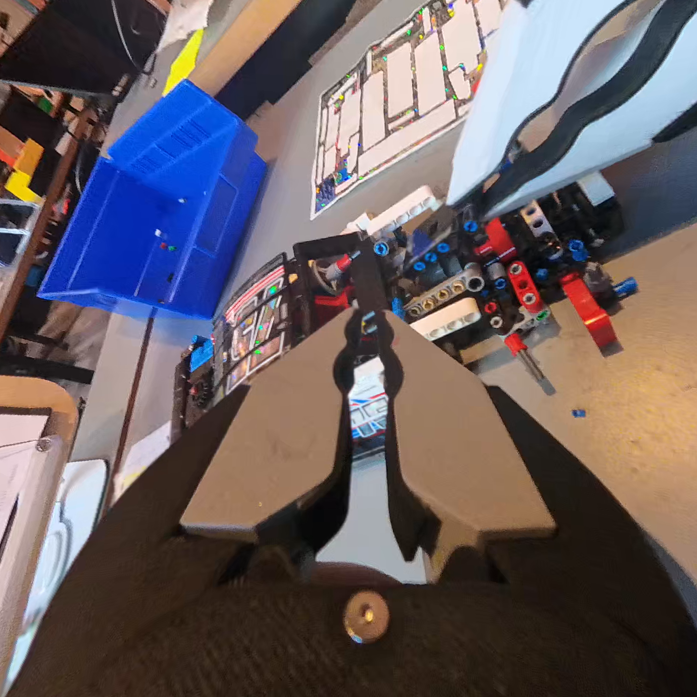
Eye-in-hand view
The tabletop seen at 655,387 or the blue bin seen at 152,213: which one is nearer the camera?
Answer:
tabletop
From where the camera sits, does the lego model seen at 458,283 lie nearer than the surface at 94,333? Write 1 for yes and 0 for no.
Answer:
1
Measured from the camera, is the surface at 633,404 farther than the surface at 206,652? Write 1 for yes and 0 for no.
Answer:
1
